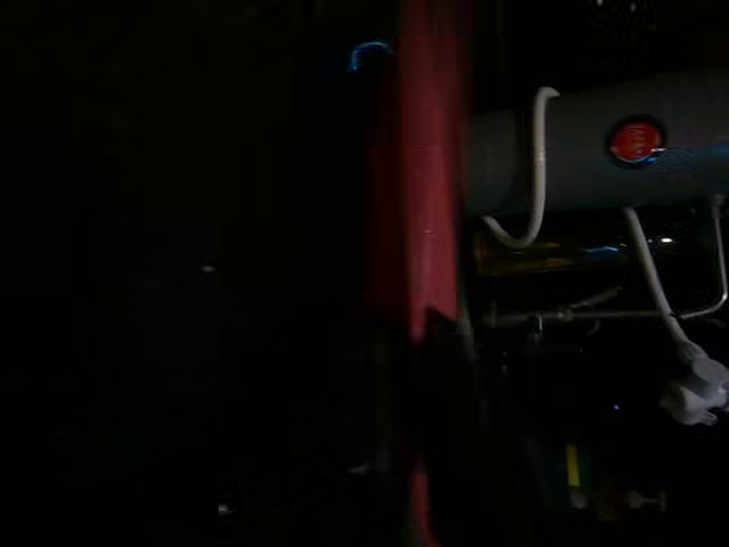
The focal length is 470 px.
Is distance camera to the point at <449, 332> smaller than 4 centimeters?
Answer:
No.
How far does the point at <647, 202> lie from the point of view of this shot? In cm, please.
Answer:
42.8 centimeters.
Let me know the depth of the point at <581, 177>. In cm, please.
Answer:
41.9 centimeters.
Not the pixel distance, the real one: how far is the point at <653, 164> from the point at <631, 193>? In cm, please.
Answer:
3.1 centimeters.
From where this photo was taken, how far away is the point at <603, 162>? In cm, please.
Answer:
40.9 centimeters.
Tell me the distance from the viewpoint to the point at <653, 164>. In cm, please.
Answer:
39.7 centimeters.
Any idea how far the point at <449, 332> is from the point at <647, 202>? In cm, please.
Answer:
43.4 centimeters.
